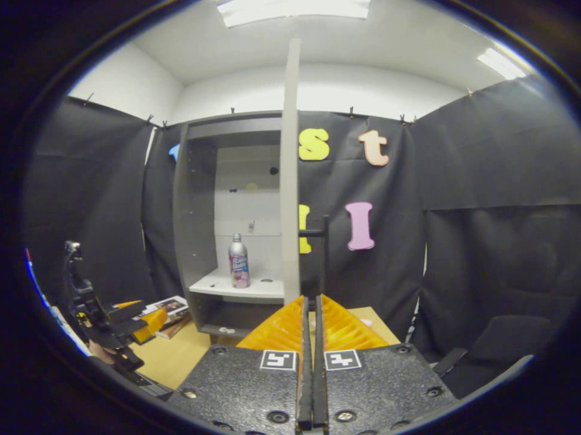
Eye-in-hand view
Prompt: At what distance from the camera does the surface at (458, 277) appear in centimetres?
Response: 73.4 centimeters

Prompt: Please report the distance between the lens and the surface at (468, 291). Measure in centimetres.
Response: 64.4 centimeters

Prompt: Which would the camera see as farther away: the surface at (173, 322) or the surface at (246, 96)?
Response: The surface at (246, 96)

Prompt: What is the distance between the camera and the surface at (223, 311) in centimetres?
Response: 75.0 centimeters

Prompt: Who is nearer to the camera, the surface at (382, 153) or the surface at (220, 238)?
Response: The surface at (220, 238)

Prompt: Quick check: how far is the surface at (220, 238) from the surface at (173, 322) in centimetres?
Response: 55.4 centimeters

